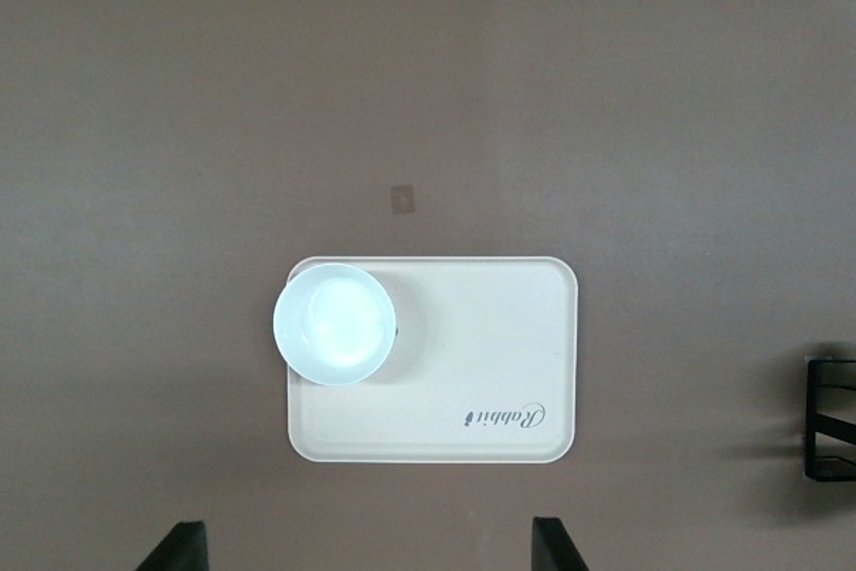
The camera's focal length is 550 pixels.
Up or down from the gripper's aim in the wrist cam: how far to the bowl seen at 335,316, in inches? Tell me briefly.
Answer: You need 1.3 inches up.
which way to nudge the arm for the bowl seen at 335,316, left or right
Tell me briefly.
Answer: Going by the photo, left.
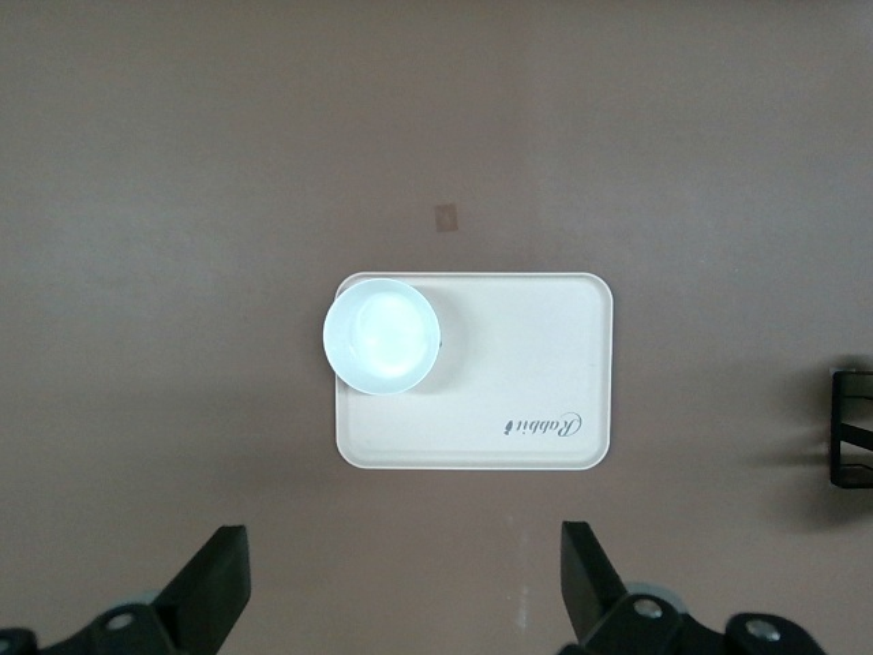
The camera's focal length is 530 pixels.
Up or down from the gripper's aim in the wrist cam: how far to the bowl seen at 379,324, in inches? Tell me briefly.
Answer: You need 1.4 inches up.
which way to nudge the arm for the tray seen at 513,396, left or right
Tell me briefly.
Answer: Going by the photo, right.
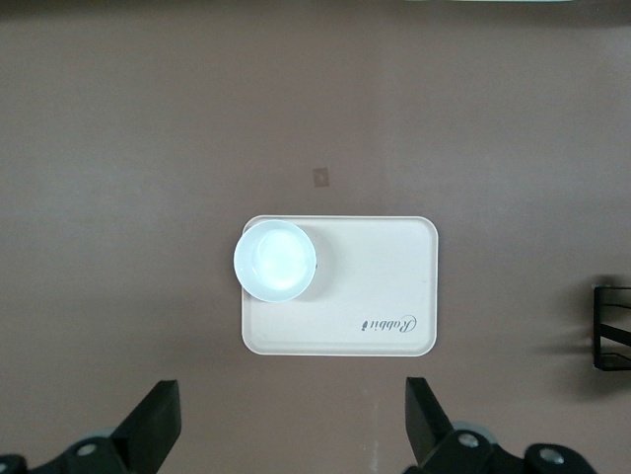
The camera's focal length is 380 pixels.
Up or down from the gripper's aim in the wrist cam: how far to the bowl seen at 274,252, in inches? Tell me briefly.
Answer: You need 0.3 inches up.
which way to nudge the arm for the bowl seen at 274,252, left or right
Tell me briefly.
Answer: Going by the photo, left.
